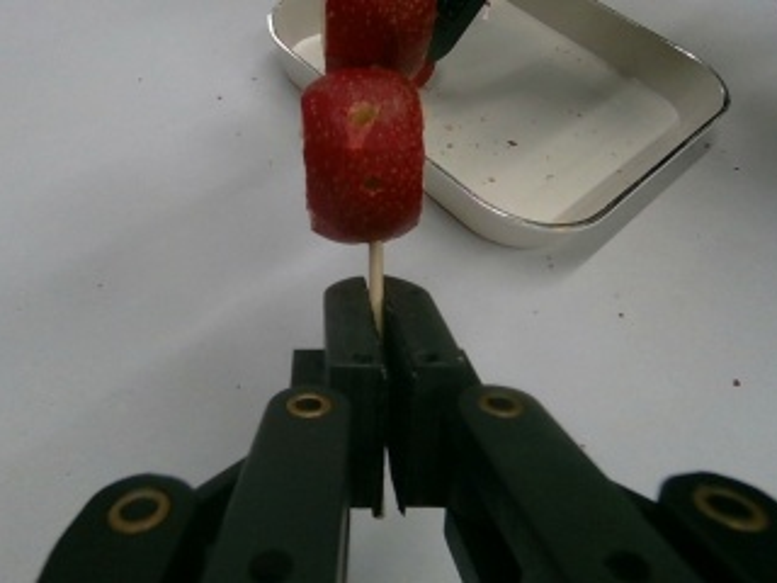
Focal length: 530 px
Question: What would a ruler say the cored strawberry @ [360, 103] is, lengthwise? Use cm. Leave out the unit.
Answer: 2.6

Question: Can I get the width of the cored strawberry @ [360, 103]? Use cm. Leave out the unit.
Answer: 1.9

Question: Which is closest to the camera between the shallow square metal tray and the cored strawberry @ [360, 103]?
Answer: cored strawberry

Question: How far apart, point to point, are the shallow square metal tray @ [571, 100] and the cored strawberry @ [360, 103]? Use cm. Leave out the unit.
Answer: 18.9

